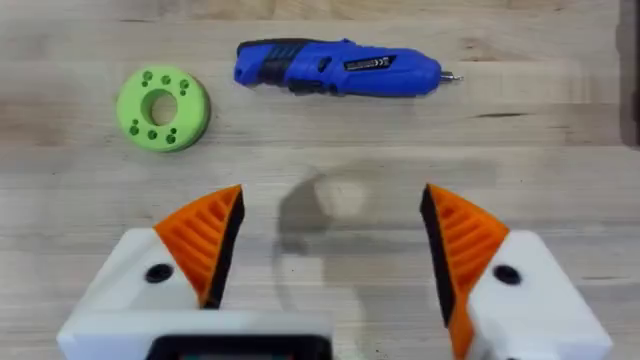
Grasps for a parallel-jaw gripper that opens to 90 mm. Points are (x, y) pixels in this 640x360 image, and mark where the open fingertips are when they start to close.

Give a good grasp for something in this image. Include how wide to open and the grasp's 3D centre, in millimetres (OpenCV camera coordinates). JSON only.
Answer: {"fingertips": [[144, 157], [166, 113]], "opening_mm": 52, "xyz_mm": [-179, -41, 387]}

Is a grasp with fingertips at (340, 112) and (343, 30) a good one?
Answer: Yes

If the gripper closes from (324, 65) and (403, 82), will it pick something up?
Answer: No

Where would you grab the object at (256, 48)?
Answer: [[334, 106], [339, 35]]

